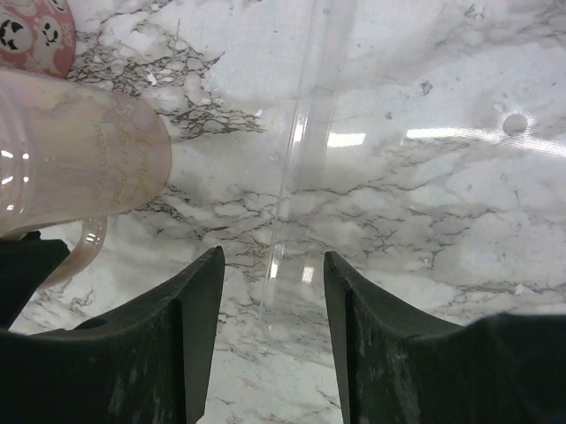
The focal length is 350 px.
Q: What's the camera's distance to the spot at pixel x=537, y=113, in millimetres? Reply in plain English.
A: The spot at pixel x=537, y=113 sits 189 mm from the camera.
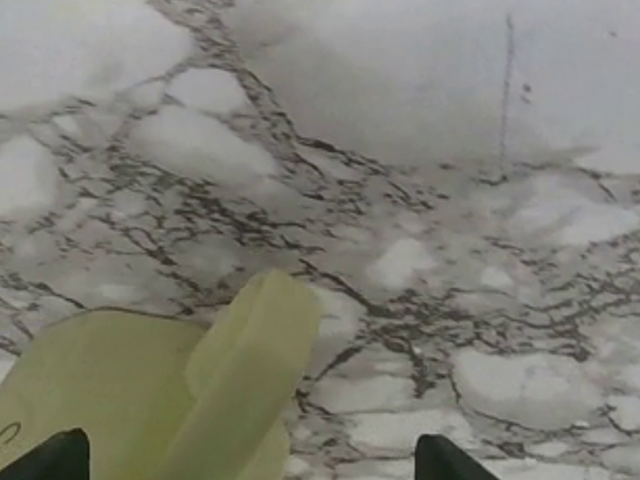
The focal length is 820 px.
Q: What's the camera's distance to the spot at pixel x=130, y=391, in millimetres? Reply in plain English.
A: The spot at pixel x=130, y=391 sits 182 mm from the camera.
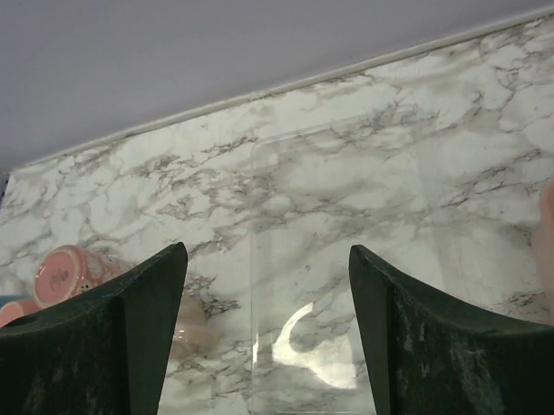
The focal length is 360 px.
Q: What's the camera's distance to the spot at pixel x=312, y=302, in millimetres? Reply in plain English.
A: The spot at pixel x=312, y=302 sits 435 mm from the camera.
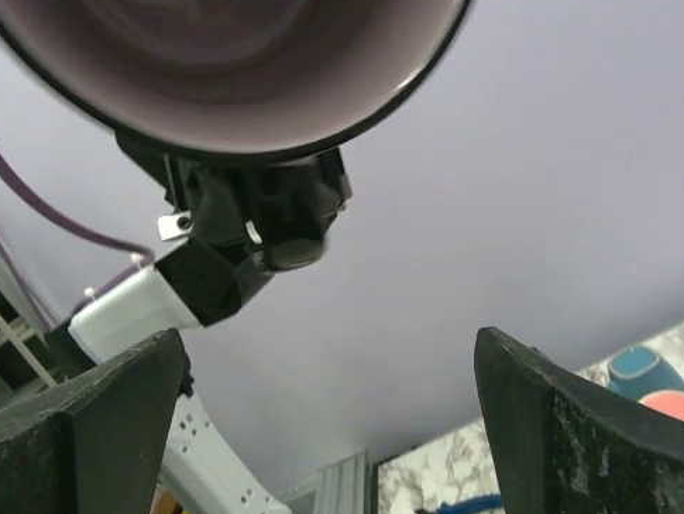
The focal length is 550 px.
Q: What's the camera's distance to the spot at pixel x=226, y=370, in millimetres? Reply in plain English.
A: The spot at pixel x=226, y=370 sits 882 mm from the camera.
